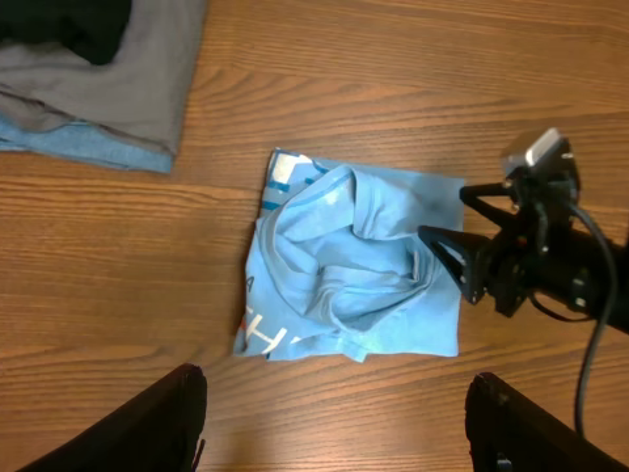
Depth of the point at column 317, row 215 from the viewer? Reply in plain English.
The depth of the point at column 317, row 215 is 40.7cm.
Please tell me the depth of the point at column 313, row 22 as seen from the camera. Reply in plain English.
The camera is separated from the point at column 313, row 22 by 45.6cm.
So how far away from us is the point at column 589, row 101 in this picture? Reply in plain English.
The point at column 589, row 101 appears at a camera distance of 49.1cm.
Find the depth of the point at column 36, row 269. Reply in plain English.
The point at column 36, row 269 appears at a camera distance of 42.1cm.
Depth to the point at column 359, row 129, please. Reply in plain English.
In camera coordinates, the point at column 359, row 129 has a depth of 45.9cm.
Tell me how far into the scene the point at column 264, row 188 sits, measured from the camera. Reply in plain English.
Looking through the camera, the point at column 264, row 188 is about 44.7cm away.
